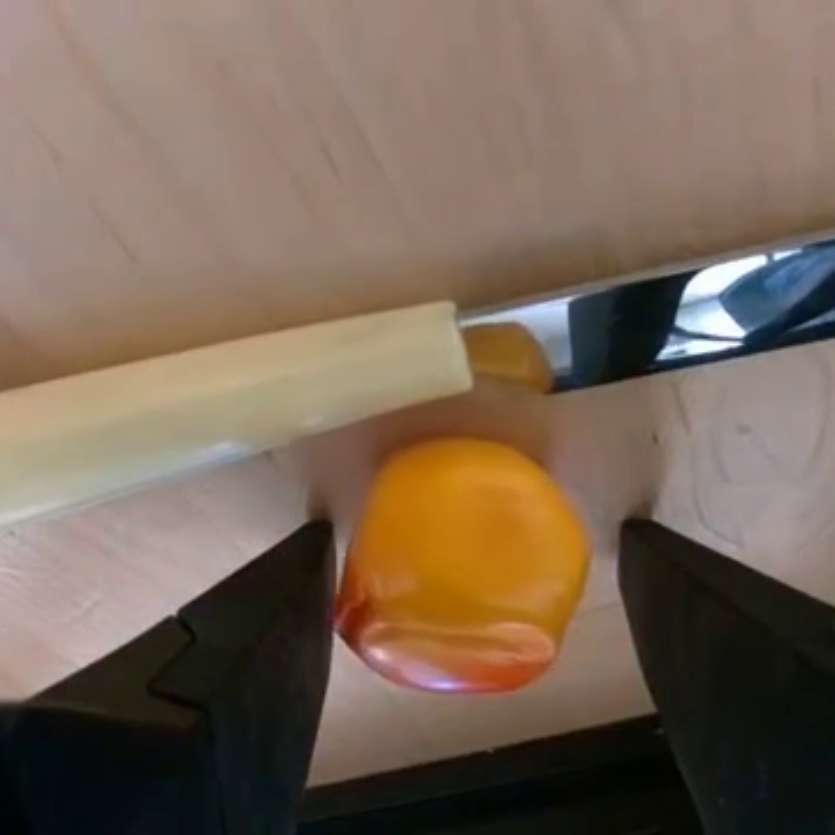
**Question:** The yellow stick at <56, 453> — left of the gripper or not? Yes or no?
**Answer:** yes

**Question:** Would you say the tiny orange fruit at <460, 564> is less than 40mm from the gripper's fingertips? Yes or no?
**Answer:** yes

